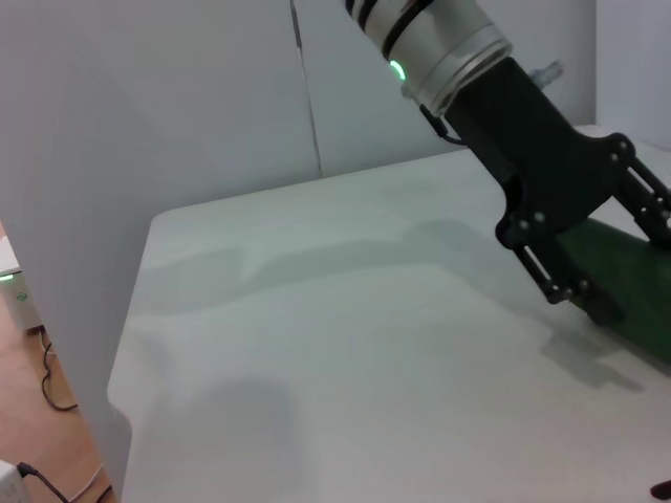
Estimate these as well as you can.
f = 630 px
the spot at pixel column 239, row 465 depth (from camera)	38.1cm
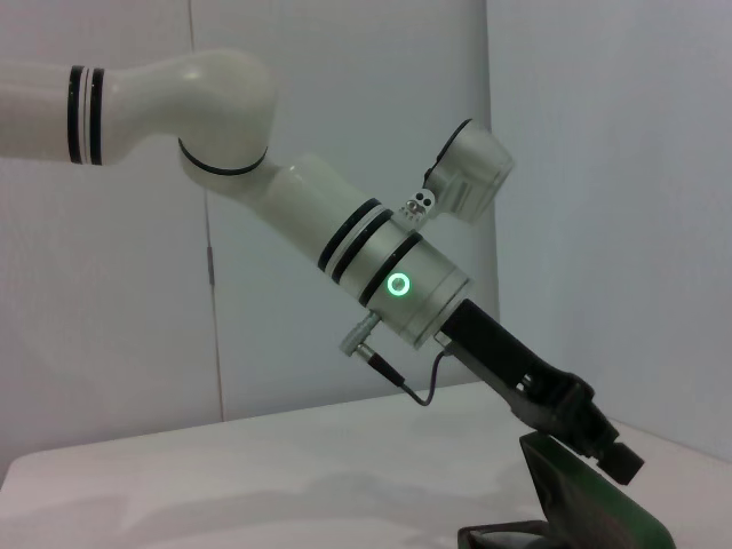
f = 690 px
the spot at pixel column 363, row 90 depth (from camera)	83.0cm
